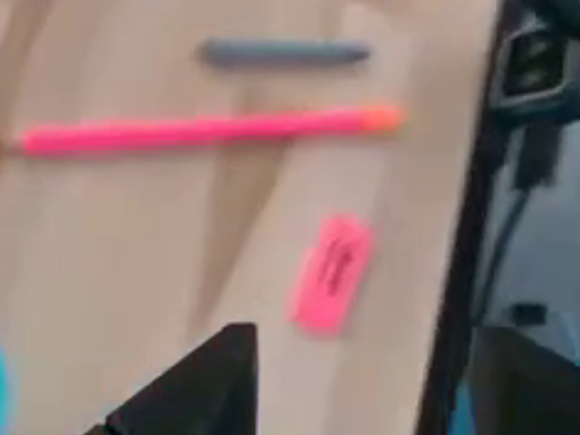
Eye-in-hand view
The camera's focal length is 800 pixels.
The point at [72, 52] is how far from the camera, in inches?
approx. 11.7 inches

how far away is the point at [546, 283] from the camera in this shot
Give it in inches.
approx. 66.8 inches

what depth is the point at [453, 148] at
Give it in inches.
approx. 16.0 inches

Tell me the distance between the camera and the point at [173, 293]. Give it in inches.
approx. 12.1 inches

